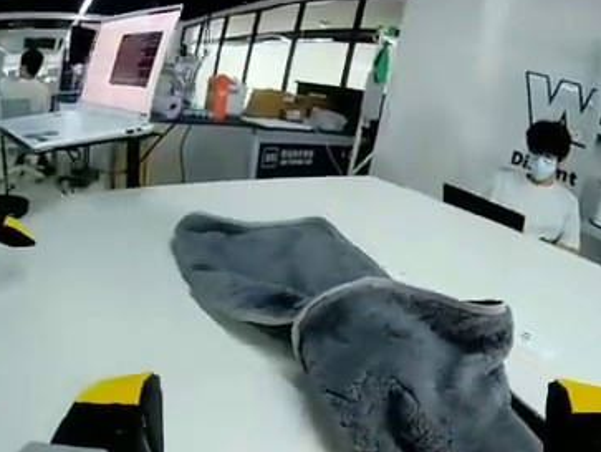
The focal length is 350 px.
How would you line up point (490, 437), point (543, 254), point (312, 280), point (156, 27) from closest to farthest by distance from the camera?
point (490, 437) → point (312, 280) → point (156, 27) → point (543, 254)

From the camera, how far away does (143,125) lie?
1.986ft

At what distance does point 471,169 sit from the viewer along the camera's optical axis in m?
2.272

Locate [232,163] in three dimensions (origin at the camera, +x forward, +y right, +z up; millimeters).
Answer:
(2161, -436, 392)

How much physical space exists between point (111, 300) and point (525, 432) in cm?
40.3

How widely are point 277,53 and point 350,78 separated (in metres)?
1.485

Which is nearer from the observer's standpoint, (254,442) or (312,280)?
(254,442)

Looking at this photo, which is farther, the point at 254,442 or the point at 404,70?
the point at 404,70

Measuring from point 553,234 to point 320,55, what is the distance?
360.9 cm

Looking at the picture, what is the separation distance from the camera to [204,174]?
2.059 m

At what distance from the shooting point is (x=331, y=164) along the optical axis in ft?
8.858

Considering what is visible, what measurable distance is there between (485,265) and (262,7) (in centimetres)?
546.9

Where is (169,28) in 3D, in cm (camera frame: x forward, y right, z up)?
(56.5, -26.8, 37.3)

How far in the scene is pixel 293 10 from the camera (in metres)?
4.240

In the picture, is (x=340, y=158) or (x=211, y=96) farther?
(x=340, y=158)

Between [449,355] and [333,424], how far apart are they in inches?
4.35

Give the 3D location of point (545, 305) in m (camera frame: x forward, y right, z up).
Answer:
(0.446, 0.384, -0.133)

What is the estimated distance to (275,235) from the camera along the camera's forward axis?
1.745 feet

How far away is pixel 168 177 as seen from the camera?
1911 millimetres

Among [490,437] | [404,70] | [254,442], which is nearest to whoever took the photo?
[490,437]

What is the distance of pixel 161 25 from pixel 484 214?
3.473 ft

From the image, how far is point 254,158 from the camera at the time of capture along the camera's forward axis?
2.259m

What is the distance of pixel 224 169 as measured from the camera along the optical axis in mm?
2140
